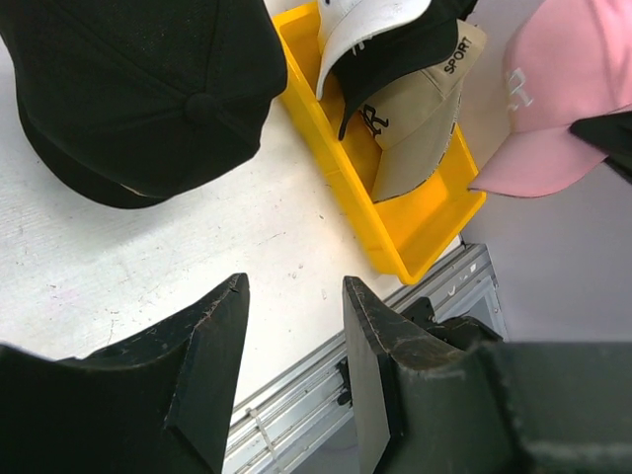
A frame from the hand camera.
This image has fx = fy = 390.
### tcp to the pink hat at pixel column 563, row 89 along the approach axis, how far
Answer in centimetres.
Something like 24.6 centimetres.

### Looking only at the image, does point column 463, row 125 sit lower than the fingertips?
No.

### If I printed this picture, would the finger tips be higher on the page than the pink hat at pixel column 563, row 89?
No.

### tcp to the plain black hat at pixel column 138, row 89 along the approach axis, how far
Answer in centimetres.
Something like 9.3 centimetres.

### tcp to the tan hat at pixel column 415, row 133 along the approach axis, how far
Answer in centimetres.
Something like 30.7 centimetres.

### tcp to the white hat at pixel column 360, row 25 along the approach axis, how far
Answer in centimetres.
Something like 32.1 centimetres.

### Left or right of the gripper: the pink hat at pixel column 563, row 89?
From what I can see, right.

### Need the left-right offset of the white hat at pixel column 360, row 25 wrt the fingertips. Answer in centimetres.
Best guess: 5.4 centimetres to the right.

